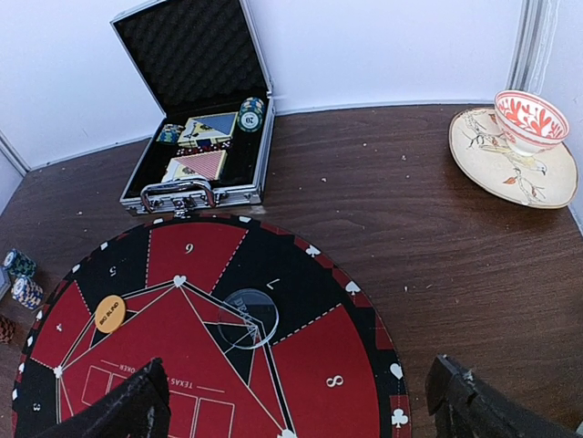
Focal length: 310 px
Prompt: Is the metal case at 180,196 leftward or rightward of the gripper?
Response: left

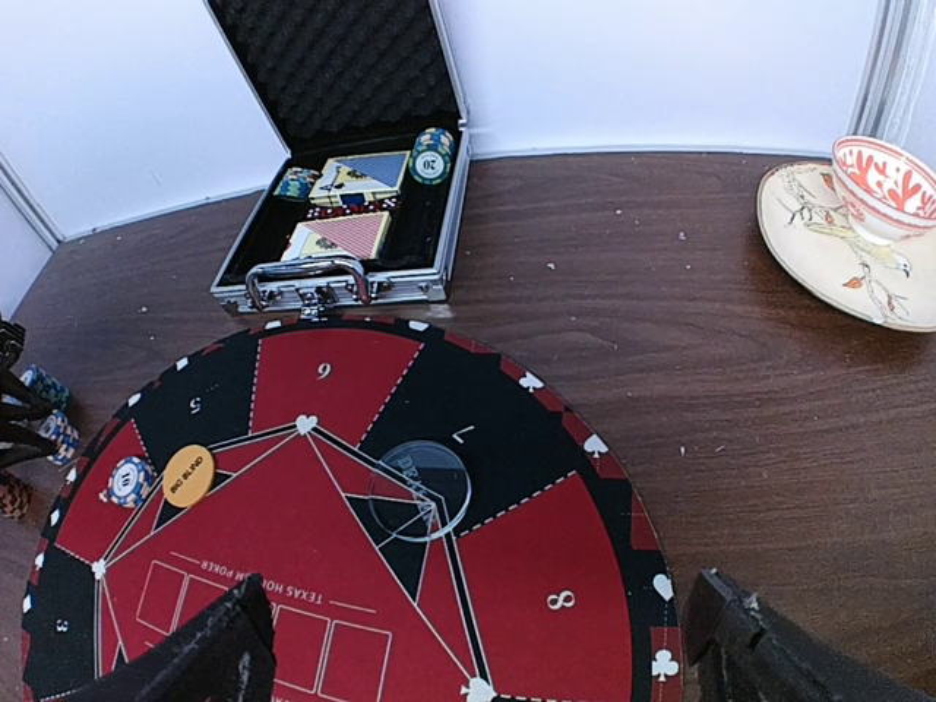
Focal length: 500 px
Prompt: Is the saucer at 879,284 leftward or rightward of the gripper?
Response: right

